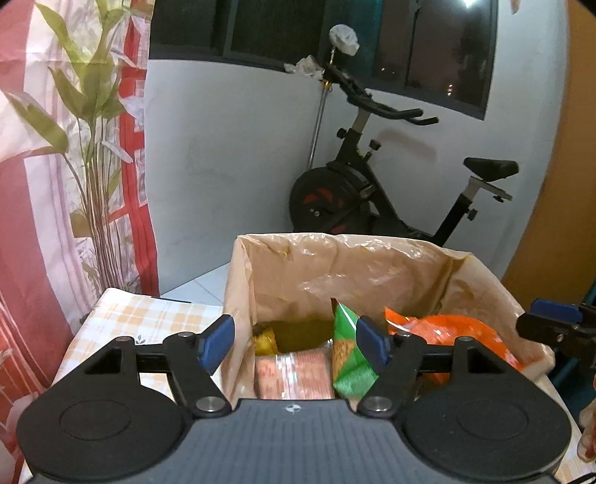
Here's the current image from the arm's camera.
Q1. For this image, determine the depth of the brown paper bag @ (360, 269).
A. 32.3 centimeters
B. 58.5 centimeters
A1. A

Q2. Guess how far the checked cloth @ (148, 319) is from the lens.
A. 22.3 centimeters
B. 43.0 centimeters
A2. B

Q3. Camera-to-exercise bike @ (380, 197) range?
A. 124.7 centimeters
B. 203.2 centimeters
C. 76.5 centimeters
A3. A

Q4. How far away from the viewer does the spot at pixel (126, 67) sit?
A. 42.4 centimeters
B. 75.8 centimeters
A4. A

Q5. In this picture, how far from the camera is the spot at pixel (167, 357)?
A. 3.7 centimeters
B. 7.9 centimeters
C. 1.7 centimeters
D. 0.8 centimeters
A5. B

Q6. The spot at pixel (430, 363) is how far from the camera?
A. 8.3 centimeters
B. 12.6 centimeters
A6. A

